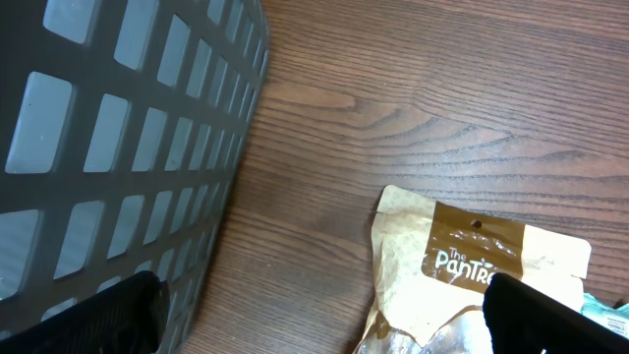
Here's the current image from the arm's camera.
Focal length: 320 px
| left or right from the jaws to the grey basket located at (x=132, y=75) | Left |
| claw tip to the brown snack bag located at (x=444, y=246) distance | 0.177 m |
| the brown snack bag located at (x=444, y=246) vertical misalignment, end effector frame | Down 0.081 m |
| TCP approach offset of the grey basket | 0.045 m |
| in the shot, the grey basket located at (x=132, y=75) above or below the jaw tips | Above |
